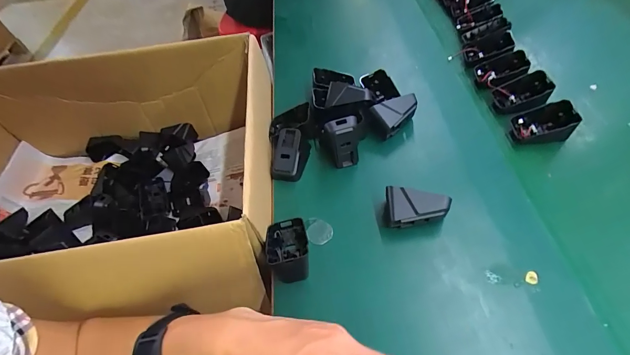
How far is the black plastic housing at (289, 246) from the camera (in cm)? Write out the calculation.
Endpoints: (287, 219), (287, 283)
Actual size ~ 7.0 cm
Size in the image = 283 - 219 = 64 px
Focal length ~ 330 px
Depth = focal length * actual size / size in the image = 330 * 7.0 / 64 = 36.1 cm
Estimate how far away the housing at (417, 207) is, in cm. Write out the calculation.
Endpoints: (384, 206), (448, 210)
Actual size ~ 7.0 cm
Size in the image = sqrt((448 - 384)**2 + (210 - 206)**2) = 64 px
Depth = focal length * actual size / size in the image = 330 * 7.0 / 64 = 36.1 cm
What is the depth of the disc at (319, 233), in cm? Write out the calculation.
Endpoints: (305, 230), (333, 230)
Actual size ~ 3.2 cm
Size in the image = 333 - 305 = 28 px
Depth = focal length * actual size / size in the image = 330 * 3.2 / 28 = 37.7 cm
